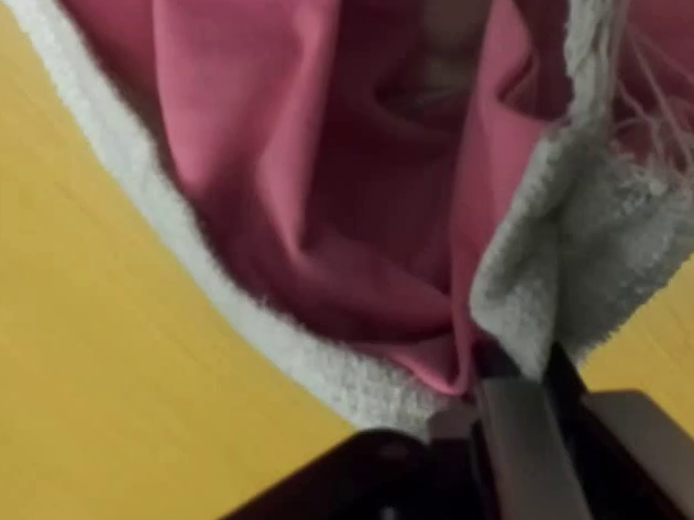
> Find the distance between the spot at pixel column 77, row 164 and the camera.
38.8cm from the camera.
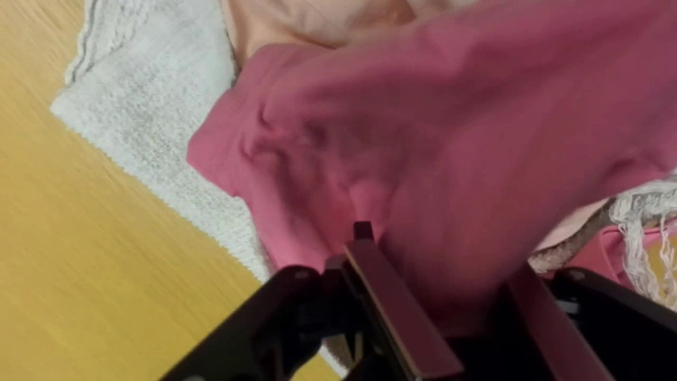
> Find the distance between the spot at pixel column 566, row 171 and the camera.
10.2cm from the camera.
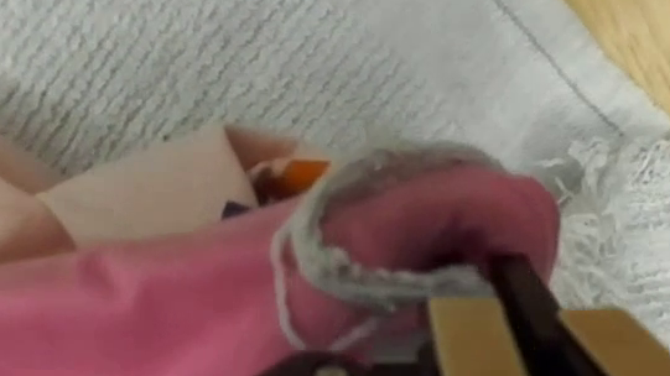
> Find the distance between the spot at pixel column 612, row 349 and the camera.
12.6cm from the camera.
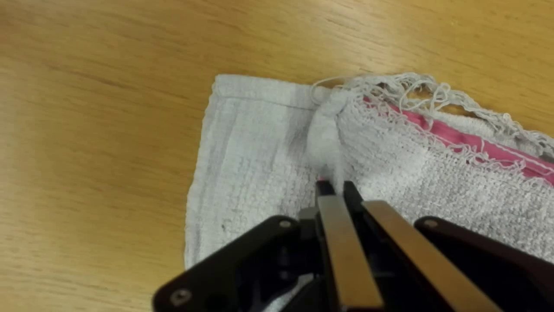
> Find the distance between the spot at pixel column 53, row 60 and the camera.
16.1cm from the camera.
